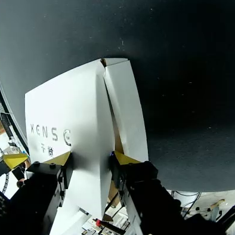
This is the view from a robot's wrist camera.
Where along the depth axis is the box at [86, 120], counting from the camera in cm? Leave out the unit.
9.6
Need the farther of the point at [30, 143] and the point at [187, 166] from the camera.
point at [30, 143]
Could you estimate how far the point at [195, 147] is from the camera in cm? Leave out the unit.
11.6
How far is the point at [67, 38] from me, looking through this camera in cm? Leave out the unit.
12.9
In this image, is the point at [139, 79] over 17 cm away from the camera?
no
Distance of the box at [86, 120] relative to the point at [67, 38] in cm? Leave out the unit.
11.7
Now find how far the point at [99, 57] is from the point at [75, 190]. Answer in cm. Leave out the unit.
15.1
